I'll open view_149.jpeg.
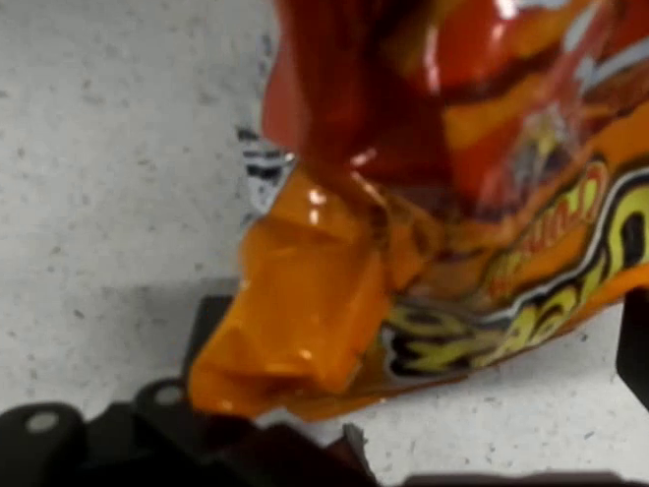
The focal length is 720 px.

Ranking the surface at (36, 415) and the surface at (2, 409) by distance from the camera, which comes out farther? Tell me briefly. The surface at (2, 409).
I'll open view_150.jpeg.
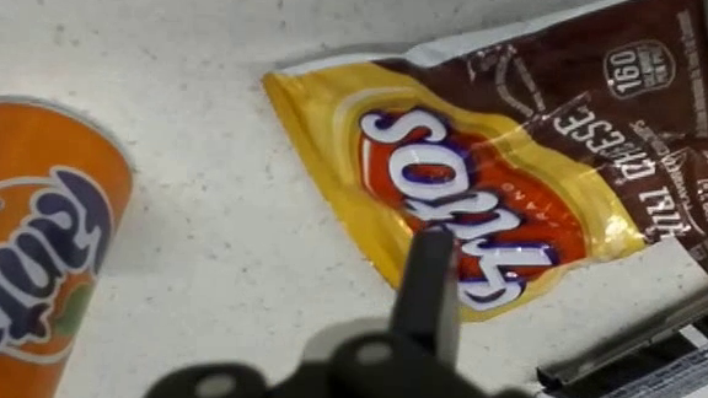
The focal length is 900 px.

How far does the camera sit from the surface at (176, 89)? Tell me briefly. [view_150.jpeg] It's roughly 29.0 cm from the lens.
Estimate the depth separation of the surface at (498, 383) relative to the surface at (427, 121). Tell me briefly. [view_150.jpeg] The surface at (498, 383) sits 13.2 cm further back.
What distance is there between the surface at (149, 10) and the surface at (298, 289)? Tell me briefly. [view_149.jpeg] roughly 6.6 cm
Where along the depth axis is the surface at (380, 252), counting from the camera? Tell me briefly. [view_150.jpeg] Close to 31.5 cm.
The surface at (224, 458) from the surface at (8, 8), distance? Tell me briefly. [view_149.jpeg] approx 9.2 cm
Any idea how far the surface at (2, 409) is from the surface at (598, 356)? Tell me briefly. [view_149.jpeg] roughly 15.2 cm
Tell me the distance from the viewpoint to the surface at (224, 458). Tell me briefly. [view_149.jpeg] It's about 9.2 cm away.
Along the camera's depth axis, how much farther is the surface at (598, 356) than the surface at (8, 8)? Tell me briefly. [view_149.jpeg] That's about 6.1 cm.
